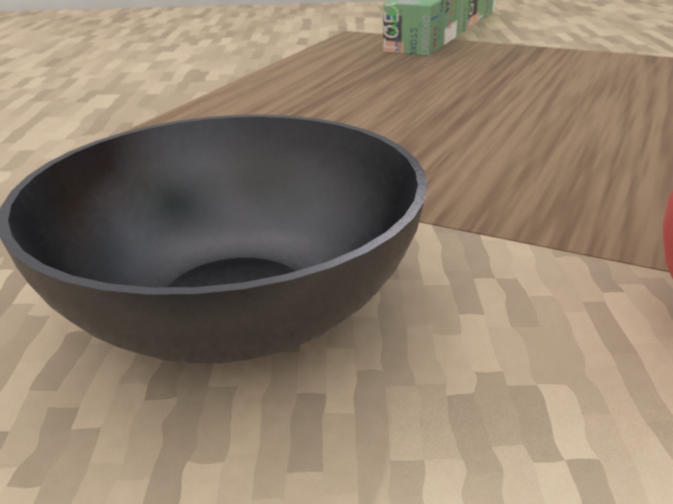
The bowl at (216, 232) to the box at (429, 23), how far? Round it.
34 cm
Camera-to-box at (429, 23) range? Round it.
53 cm
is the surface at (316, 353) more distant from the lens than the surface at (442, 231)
no
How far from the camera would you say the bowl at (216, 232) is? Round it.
27 cm
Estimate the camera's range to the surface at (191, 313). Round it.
17 cm
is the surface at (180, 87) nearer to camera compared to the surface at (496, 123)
no
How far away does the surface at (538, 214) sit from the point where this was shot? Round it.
30 cm
